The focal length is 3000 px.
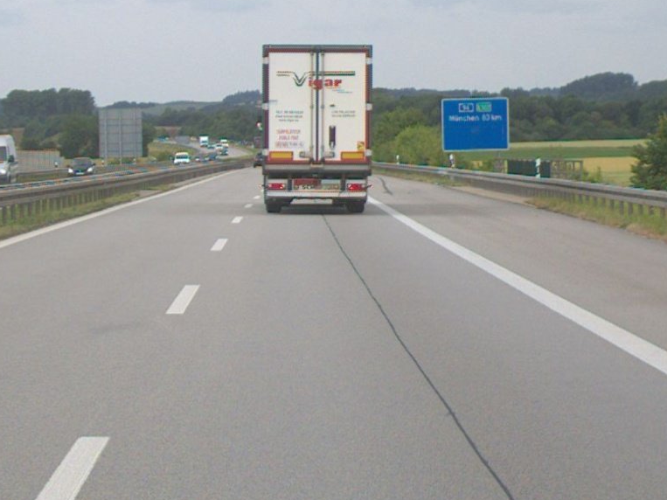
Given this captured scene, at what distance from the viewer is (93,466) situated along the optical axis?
1423 cm

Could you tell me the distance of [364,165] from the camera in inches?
2755

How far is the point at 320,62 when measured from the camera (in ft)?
229

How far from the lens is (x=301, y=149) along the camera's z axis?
69940 mm
